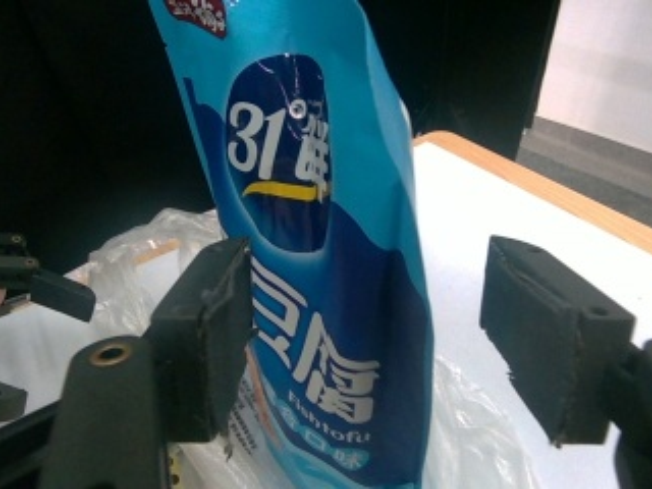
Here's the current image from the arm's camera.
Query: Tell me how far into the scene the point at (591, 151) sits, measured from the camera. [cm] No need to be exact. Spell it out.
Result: One hundred sixty-five centimetres
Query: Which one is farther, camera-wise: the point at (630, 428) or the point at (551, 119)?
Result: The point at (551, 119)
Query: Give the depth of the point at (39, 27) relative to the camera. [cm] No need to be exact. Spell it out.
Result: Eighty-nine centimetres
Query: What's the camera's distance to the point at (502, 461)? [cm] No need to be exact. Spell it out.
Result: Twenty-six centimetres
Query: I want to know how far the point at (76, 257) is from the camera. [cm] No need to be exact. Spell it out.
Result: One hundred fifteen centimetres
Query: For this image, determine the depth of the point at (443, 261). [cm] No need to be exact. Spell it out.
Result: Thirty-nine centimetres
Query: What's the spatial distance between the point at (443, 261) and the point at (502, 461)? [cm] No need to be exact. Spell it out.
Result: Seventeen centimetres
